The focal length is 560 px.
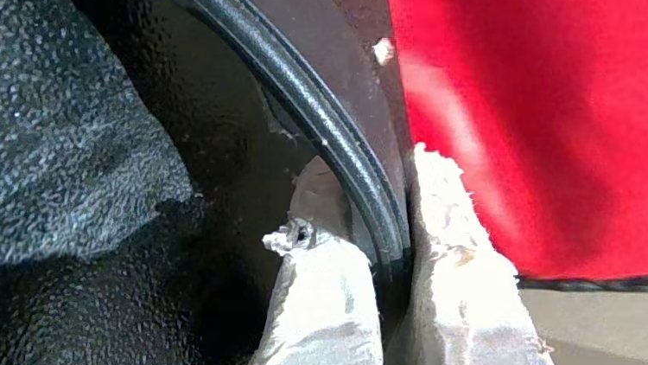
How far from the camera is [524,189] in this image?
0.872ft

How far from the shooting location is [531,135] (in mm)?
246

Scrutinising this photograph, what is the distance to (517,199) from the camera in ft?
0.879

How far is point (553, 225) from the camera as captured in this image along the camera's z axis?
0.274 metres

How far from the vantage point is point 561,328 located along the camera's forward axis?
0.375 meters

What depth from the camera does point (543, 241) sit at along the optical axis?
0.279m

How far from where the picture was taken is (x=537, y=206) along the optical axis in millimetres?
269
